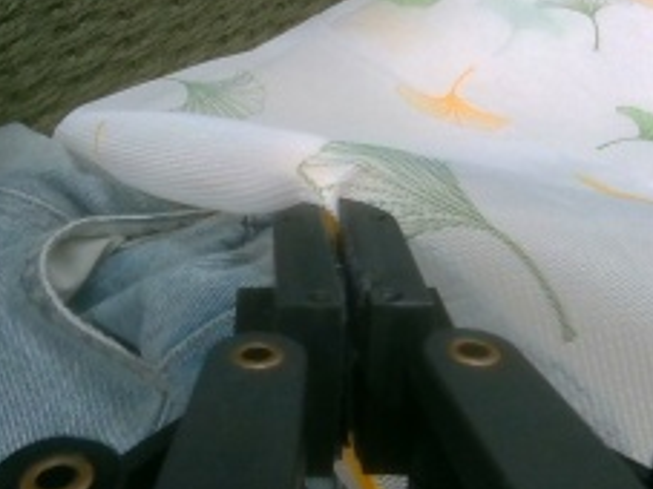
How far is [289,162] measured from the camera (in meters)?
0.144

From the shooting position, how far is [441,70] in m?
0.349

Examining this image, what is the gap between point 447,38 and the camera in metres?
0.366

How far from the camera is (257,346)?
0.238 ft

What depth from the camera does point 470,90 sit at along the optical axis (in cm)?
34.2

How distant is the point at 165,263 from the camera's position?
148mm

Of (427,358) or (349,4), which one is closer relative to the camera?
(427,358)

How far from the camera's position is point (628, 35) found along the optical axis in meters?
0.379

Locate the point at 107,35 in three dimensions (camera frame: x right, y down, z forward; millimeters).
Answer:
(-96, -91, 262)

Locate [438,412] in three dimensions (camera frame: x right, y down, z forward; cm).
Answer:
(1.1, 1.7, 6.7)

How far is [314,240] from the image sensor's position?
0.097 metres

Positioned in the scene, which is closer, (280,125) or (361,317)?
(361,317)

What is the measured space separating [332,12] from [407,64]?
0.060 meters

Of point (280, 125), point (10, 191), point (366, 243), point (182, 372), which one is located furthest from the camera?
point (280, 125)

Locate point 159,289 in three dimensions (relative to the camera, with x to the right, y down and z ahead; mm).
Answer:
(-37, 10, 136)

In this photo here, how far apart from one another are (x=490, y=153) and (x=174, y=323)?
22.6cm

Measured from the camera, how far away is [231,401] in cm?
6.3

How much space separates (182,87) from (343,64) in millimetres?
92

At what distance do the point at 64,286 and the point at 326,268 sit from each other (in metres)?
0.093

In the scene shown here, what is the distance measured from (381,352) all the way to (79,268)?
0.344 ft

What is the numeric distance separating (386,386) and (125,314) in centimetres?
7.9

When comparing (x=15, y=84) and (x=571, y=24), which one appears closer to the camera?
(x=15, y=84)

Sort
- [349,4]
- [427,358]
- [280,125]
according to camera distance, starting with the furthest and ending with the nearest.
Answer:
1. [349,4]
2. [280,125]
3. [427,358]
